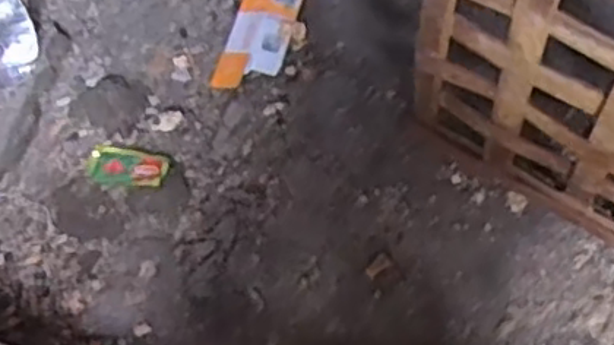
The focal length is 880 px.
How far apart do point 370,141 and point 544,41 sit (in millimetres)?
263

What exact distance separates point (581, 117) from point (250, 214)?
1.044 ft

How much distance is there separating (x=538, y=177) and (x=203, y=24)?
15.43 inches

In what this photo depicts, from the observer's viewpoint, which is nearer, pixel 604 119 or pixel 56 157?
pixel 604 119

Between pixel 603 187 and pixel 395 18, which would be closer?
pixel 603 187

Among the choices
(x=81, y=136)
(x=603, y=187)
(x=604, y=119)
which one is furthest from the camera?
(x=81, y=136)

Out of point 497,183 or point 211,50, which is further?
point 211,50

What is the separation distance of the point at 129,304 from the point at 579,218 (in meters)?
0.411

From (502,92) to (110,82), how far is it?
41.0 cm

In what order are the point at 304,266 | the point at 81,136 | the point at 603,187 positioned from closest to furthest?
the point at 603,187
the point at 304,266
the point at 81,136

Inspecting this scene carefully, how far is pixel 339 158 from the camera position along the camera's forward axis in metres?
0.845

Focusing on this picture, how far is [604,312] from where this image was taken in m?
0.764

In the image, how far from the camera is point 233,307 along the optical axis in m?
0.778

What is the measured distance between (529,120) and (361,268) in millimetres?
203

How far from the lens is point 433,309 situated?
768 millimetres

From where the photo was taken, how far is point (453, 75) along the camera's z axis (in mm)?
716

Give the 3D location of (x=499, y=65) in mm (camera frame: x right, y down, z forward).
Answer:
(149, -83, 673)

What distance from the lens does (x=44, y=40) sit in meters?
0.915

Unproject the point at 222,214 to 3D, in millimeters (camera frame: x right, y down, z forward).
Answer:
(-78, 39, 826)

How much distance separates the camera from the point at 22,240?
0.834m

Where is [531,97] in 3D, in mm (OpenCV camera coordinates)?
(176, -59, 680)

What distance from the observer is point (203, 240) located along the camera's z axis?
2.652 ft

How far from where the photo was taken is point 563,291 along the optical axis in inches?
30.68
